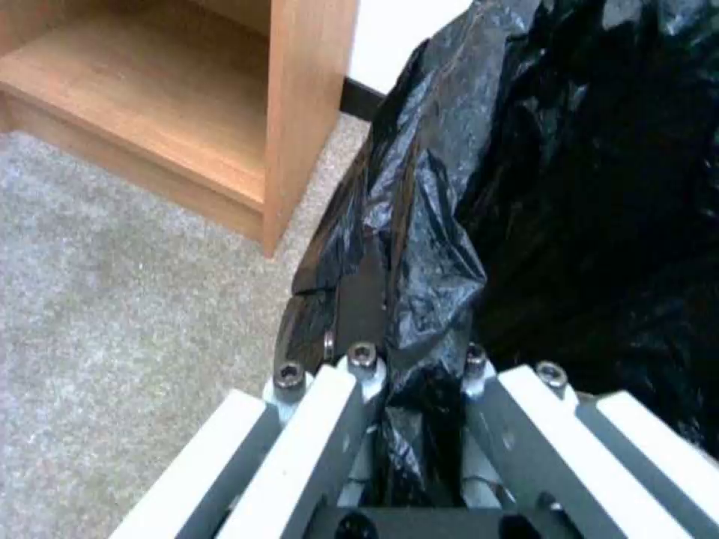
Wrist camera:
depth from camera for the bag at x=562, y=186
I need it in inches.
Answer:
7
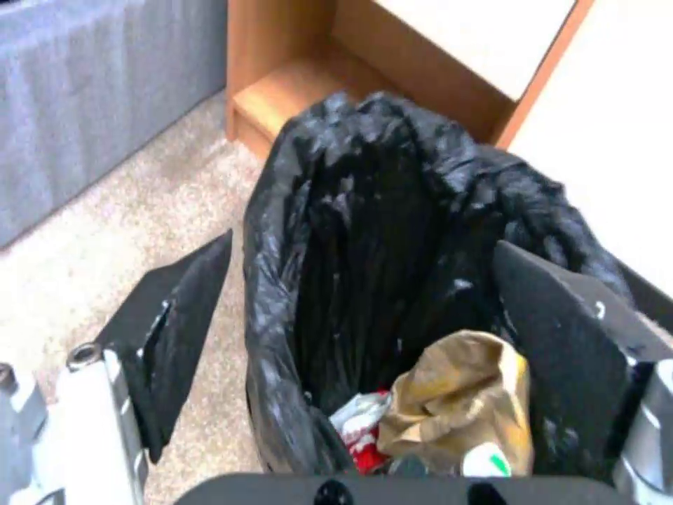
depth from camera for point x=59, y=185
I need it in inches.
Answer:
18
